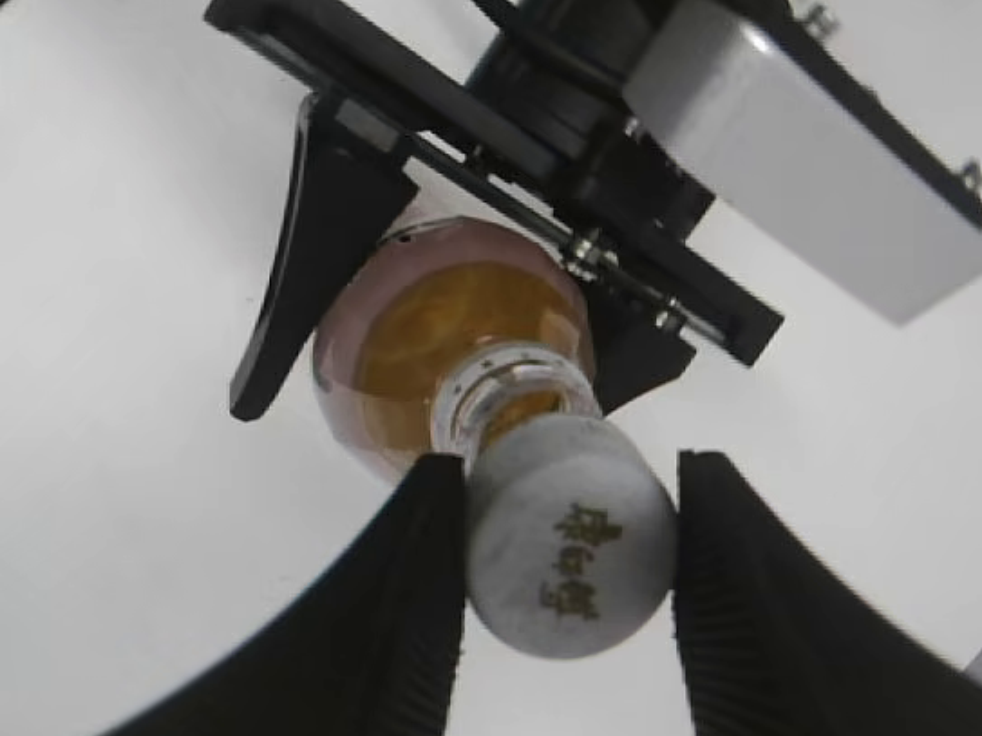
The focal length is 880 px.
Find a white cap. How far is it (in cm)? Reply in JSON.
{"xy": [572, 527], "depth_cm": 11.4}
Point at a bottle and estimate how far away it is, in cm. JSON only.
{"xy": [453, 349], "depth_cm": 17.7}
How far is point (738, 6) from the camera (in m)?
0.13
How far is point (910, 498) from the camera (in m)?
0.48
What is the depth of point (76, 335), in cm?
31.3
